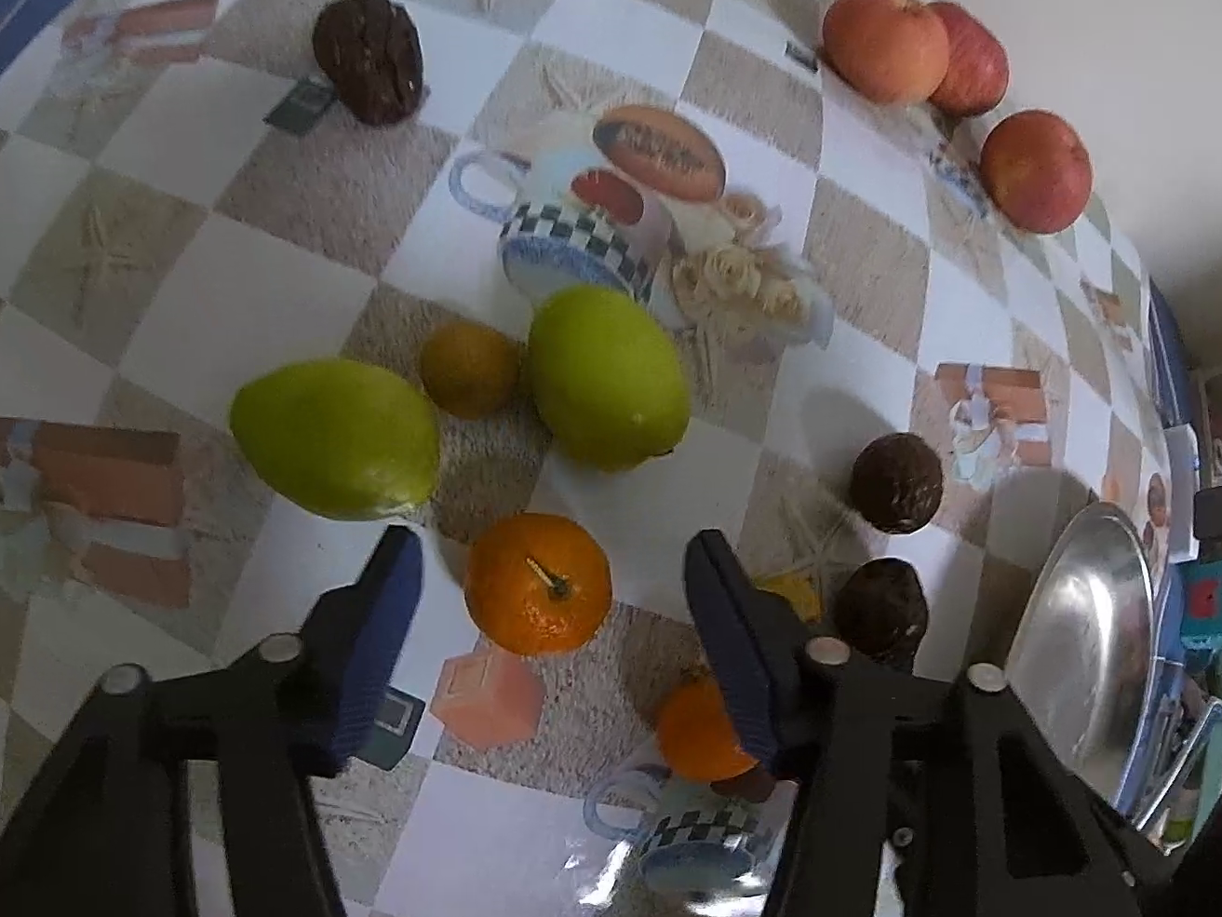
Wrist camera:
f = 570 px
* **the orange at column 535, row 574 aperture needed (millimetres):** 35
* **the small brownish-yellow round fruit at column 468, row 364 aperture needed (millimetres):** 27
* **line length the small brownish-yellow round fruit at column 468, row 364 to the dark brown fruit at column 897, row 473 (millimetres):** 138
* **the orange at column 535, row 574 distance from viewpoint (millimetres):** 126
